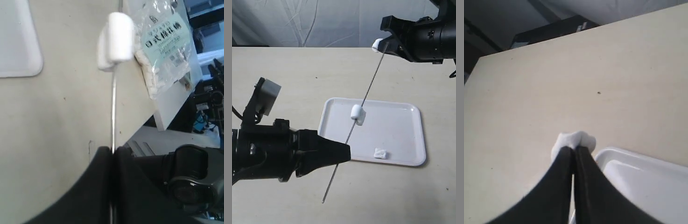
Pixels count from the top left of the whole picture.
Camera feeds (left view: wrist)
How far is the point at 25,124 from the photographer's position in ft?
1.044

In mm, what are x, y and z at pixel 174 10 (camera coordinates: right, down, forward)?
(206, -336, 751)

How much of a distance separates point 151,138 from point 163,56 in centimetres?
101.4

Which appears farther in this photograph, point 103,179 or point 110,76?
point 110,76

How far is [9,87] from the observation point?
30.7 cm

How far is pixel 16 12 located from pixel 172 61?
57.6 centimetres

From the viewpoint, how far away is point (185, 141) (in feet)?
5.161

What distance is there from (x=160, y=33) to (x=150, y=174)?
460 millimetres

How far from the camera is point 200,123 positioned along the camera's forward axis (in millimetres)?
1495

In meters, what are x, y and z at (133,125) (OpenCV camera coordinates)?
(0.057, 0.037, 0.617)

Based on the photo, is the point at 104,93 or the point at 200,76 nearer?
the point at 104,93

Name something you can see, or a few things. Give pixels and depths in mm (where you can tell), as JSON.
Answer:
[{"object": "skewer", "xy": [113, 107]}, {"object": "tray", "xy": [28, 46], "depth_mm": 346}]

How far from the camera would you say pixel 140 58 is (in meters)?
0.710

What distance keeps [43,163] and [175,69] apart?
0.619 metres

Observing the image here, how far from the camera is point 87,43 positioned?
50.6cm

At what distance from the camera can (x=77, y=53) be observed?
463 mm

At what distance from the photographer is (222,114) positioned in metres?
1.317

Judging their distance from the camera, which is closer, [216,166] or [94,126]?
[216,166]
